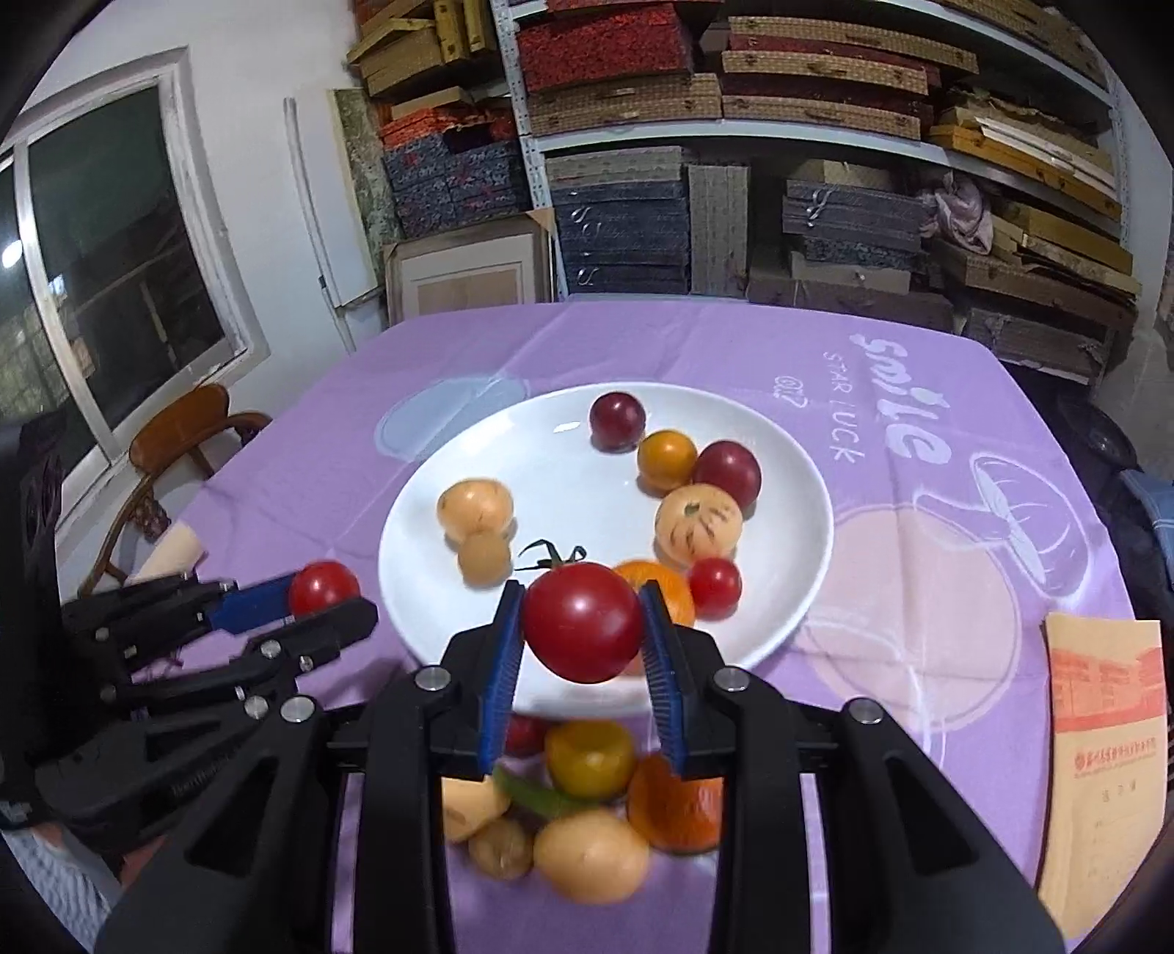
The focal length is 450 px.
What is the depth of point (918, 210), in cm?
77.4
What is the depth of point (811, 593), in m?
0.174
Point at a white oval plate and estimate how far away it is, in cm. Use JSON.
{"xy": [577, 494], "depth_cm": 30.0}
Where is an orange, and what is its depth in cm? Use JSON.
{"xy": [666, 455], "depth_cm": 26.5}
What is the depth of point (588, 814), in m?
0.136
